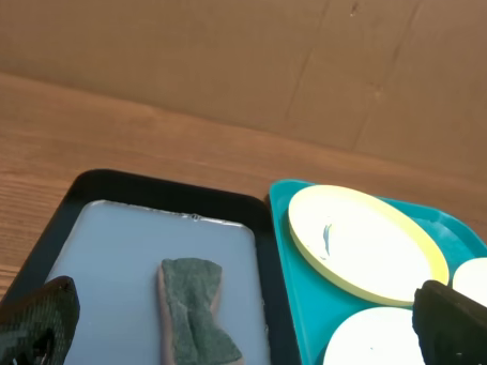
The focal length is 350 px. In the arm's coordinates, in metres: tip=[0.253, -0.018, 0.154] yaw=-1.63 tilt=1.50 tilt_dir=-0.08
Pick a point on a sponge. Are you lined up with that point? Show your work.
Sponge: pixel (193, 317)
Spot straight below the gripper: below the image
Error right in the image ≈ 0.002 m
Error up in the image ≈ 0.094 m
Image right, in the arm's axes = (cos(yaw), sin(yaw)) = (cos(-1.63), sin(-1.63)) = (-0.059, -0.998)
Image up, in the arm's axes = (-sin(yaw), cos(yaw)) = (0.998, -0.059)
Move = error right × image right + error up × image up = 0.002 × (-0.059, -0.998) + 0.094 × (0.998, -0.059) = (0.094, -0.008) m
New position = tip + move = (0.253, -0.018) + (0.094, -0.008) = (0.347, -0.026) m
Length of the move = √(0.094² + (-0.008)²) = 0.094 m
Lined up (within 0.02 m)? 0.094 ≥ 0.02, so no
